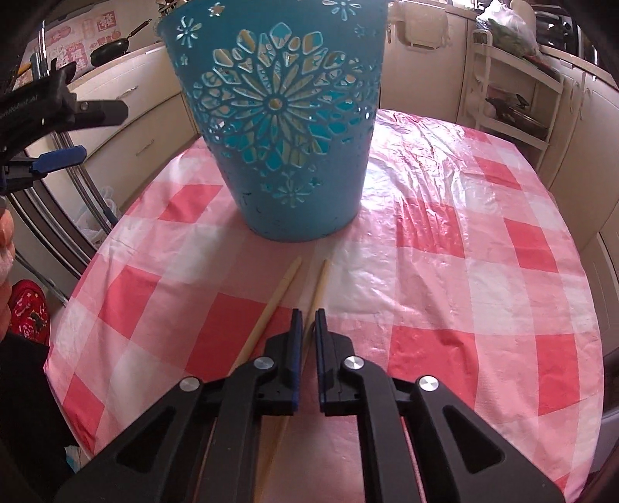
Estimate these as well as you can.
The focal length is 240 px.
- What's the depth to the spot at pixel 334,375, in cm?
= 8
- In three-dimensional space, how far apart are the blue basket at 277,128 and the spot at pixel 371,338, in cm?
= 12
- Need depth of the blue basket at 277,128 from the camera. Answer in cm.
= 10
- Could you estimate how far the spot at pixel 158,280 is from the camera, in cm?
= 16
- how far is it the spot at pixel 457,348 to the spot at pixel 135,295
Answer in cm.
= 22
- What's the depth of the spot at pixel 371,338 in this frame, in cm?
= 12
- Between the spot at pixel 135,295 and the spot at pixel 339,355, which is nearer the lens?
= spot at pixel 339,355
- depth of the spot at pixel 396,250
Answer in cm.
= 16
